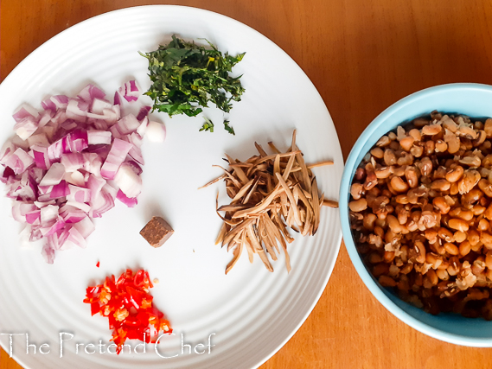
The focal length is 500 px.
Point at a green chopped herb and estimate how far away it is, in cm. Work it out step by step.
Pixel: (192, 79)
Endpoints: (139, 53), (241, 94)
Span in the image = √((241 - 139)² + (94 - 53)²) = 110 px
Real span ≈ 7.5 cm
Depth = focal length · real span / span in the image = 500 · 7.5 / 110 = 34.1 cm
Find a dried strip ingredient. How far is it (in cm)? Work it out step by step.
Pixel: (269, 202)
Endpoints: (226, 273), (295, 131)
Span in the image = √((295 - 226)² + (273 - 131)²) = 158 px
Real span ≈ 10.8 cm
Depth = focal length · real span / span in the image = 500 · 10.8 / 158 = 34.2 cm
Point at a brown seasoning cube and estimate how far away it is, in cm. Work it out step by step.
Pixel: (156, 232)
Endpoints: (146, 239), (169, 224)
Span in the image = √((169 - 146)² + (239 - 224)²) = 27 px
Real span ≈ 1.9 cm
Depth = focal length · real span / span in the image = 500 · 1.9 / 27 = 35.2 cm
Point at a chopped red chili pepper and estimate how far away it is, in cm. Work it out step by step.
Pixel: (128, 308)
Endpoints: (97, 265), (156, 336)
Span in the image = √((156 - 97)² + (336 - 265)²) = 92 px
Real span ≈ 6.4 cm
Depth = focal length · real span / span in the image = 500 · 6.4 / 92 = 34.8 cm
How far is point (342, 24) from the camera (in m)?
0.360
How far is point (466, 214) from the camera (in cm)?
28.2
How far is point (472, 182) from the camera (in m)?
0.285
